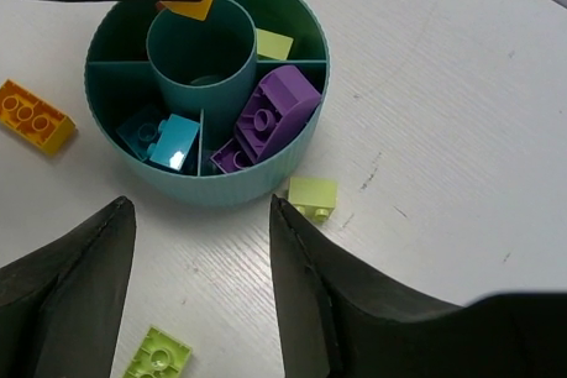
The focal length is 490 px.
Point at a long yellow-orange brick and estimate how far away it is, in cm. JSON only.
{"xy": [30, 117], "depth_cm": 37.2}
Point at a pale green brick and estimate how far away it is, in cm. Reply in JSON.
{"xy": [313, 198], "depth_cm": 32.7}
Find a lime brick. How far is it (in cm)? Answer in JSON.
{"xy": [153, 371], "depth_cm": 30.4}
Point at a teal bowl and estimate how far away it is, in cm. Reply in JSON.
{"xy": [197, 188], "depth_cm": 28.8}
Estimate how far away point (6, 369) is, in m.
0.062
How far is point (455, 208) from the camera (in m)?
0.348
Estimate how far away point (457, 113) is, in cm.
37.4
